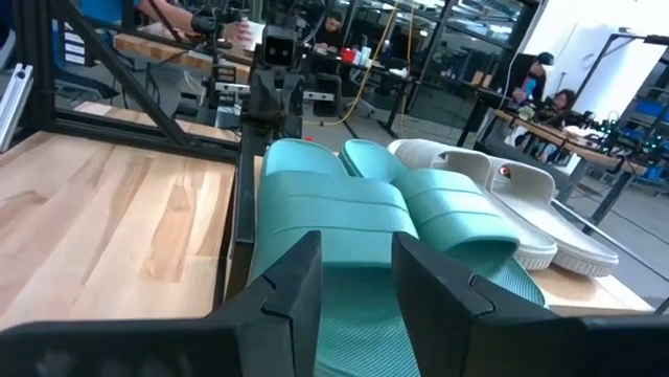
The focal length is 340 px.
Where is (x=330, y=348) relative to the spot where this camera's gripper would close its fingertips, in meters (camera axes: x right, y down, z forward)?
(-0.011, 0.061, 0.057)

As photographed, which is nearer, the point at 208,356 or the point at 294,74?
the point at 208,356

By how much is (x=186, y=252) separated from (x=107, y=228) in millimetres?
103

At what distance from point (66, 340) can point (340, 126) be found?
4.259 metres

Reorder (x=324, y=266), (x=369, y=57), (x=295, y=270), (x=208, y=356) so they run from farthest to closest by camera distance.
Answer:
(x=369, y=57) > (x=324, y=266) > (x=295, y=270) > (x=208, y=356)

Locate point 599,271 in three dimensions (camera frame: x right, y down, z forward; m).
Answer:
(0.258, 0.083, 0.326)

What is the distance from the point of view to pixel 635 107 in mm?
3720

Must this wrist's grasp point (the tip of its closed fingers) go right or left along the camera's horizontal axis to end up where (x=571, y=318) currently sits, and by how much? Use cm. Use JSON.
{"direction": "right", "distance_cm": 1.8}

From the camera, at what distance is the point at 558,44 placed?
14.278 ft

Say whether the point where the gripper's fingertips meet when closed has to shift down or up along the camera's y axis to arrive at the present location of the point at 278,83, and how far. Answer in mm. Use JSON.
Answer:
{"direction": "up", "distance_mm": 163}

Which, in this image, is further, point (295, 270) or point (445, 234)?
point (445, 234)

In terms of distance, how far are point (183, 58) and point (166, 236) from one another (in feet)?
4.312

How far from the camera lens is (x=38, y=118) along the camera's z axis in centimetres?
56.5

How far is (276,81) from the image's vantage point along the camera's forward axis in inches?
18.99

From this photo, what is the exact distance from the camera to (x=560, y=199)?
3163mm

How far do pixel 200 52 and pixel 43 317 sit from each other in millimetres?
1495

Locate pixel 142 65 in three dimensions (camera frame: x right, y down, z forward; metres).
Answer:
(-0.843, -0.533, 1.500)

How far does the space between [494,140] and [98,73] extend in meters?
3.713

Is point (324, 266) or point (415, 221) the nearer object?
point (324, 266)

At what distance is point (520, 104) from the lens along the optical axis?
3.878 meters

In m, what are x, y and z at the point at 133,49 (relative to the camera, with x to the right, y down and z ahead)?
(-0.864, -0.588, 1.463)

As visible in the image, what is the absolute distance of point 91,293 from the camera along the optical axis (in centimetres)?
33.6

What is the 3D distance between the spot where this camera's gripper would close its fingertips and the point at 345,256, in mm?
67

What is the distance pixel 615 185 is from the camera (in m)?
3.163

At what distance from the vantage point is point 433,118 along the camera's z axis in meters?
4.896

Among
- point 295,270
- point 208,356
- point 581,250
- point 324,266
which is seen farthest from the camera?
point 581,250

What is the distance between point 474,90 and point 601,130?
54.41 inches
